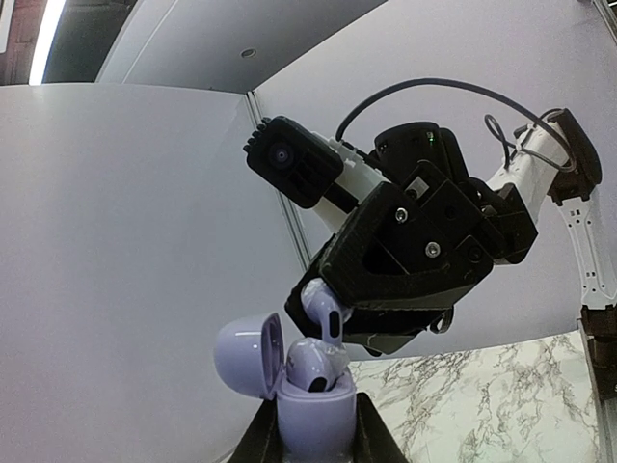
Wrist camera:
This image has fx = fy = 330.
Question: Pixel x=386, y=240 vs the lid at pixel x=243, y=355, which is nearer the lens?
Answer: lid at pixel x=243, y=355

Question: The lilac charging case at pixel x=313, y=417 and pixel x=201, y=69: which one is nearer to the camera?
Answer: lilac charging case at pixel x=313, y=417

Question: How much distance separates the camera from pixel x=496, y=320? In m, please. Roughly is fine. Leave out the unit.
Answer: 0.72

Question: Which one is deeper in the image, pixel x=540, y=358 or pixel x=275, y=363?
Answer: pixel x=540, y=358

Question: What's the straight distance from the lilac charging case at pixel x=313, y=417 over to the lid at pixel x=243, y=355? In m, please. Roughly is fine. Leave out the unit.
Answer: 0.02

